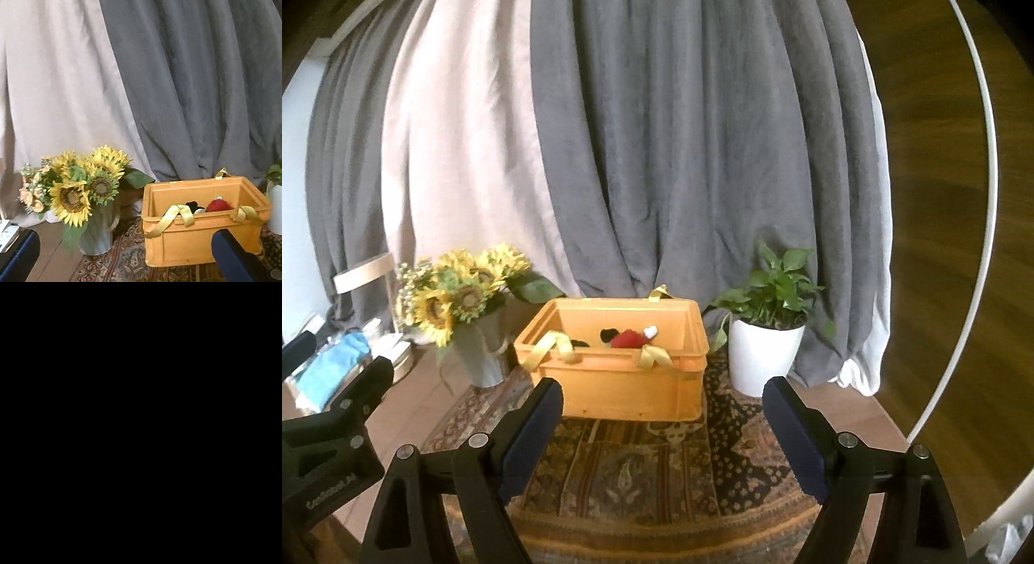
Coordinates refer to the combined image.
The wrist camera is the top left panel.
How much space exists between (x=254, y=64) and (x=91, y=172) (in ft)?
1.800

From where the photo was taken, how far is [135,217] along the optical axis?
2.142 feet

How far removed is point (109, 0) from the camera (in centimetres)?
52.4

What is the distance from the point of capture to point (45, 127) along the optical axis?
558mm

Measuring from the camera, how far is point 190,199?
553 mm

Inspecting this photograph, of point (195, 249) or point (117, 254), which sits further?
point (117, 254)

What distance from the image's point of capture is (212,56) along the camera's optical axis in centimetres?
54.9

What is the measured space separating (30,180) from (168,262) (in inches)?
14.26

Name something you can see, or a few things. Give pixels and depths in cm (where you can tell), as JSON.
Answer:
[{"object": "orange crate", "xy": [202, 239], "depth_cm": 40.2}, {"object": "black plush", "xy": [192, 204]}, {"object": "red fuzzy toy", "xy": [219, 205], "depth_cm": 42.3}]

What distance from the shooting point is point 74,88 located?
559mm

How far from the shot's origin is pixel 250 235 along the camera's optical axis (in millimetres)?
391

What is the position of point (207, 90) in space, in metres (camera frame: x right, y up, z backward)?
(0.192, 0.149, -0.568)

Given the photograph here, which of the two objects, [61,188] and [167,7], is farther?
[167,7]

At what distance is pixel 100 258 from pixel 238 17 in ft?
2.653

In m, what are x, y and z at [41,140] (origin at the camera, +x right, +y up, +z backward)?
(-0.290, 0.010, -0.561)

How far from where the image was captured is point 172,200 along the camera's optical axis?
0.558 metres

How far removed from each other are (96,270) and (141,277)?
0.113 m

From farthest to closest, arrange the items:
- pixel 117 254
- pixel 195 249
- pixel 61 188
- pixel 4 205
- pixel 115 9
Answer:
pixel 4 205 → pixel 115 9 → pixel 117 254 → pixel 195 249 → pixel 61 188
